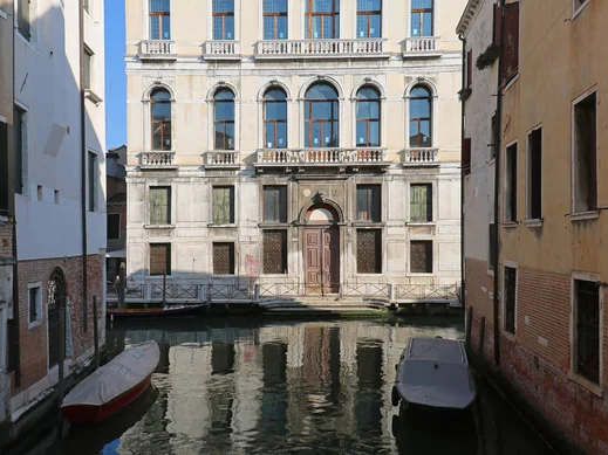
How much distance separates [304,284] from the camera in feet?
76.6

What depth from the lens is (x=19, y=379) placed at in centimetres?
863

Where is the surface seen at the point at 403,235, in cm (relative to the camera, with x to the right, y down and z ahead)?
(411, 34, 2327)

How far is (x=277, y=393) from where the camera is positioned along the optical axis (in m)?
11.7

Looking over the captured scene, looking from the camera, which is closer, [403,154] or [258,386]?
[258,386]

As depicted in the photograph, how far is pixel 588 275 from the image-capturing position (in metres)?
7.03

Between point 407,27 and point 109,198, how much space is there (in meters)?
16.7

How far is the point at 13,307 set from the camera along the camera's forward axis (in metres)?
8.47

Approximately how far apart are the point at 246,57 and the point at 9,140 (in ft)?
54.1

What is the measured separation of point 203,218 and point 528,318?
53.6ft

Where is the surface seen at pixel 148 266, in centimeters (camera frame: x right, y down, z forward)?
(-657, 163, 2356)

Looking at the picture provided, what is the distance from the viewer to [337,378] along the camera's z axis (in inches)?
510

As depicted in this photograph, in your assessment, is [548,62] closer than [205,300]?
Yes

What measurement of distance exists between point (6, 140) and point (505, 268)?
355 inches

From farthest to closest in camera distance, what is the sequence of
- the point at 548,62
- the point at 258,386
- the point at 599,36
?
the point at 258,386, the point at 548,62, the point at 599,36

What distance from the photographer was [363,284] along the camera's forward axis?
23.1 metres

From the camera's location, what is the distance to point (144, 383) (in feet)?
36.5

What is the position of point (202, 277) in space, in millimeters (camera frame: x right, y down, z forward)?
(-4269, 2109, 23436)

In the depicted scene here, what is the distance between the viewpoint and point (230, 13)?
2378 cm

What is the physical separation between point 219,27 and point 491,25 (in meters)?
14.3

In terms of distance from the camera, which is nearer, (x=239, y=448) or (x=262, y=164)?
(x=239, y=448)

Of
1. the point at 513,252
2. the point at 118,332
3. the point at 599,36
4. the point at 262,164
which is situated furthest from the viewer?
the point at 262,164

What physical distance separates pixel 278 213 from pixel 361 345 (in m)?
8.67
